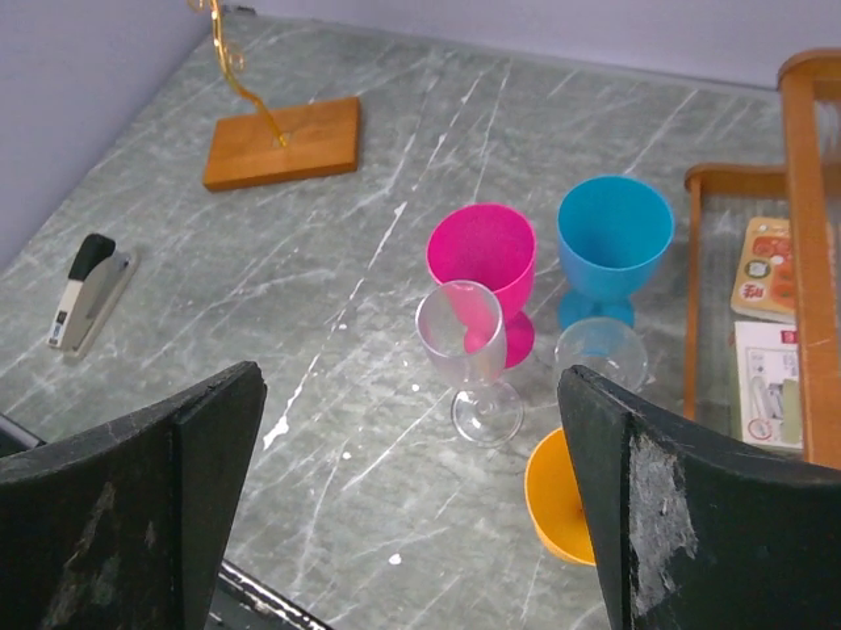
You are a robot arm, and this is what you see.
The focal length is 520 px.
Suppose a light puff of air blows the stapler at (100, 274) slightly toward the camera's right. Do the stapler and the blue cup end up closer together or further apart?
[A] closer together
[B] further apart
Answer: A
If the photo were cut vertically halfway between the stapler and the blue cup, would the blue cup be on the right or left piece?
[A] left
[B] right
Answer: B
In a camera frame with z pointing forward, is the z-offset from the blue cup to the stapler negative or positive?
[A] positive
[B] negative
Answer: A
